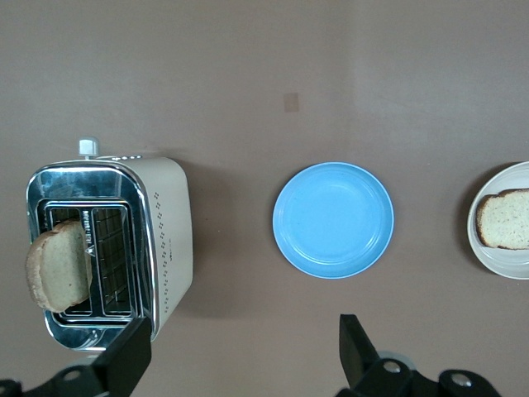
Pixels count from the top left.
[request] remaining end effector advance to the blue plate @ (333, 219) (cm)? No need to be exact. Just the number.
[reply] 38
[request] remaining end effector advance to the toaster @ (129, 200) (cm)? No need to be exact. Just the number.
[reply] 21
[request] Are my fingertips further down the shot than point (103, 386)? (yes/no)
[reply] No
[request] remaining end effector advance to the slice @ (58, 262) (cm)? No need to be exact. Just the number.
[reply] 21
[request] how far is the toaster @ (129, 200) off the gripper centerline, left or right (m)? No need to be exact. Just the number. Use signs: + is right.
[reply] -0.15
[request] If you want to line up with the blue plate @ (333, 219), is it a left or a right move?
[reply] right
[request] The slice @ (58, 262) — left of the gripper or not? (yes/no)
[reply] Yes
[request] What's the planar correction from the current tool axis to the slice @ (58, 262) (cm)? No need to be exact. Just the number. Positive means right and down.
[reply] -24, 3
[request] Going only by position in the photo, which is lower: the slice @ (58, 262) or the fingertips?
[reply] The fingertips
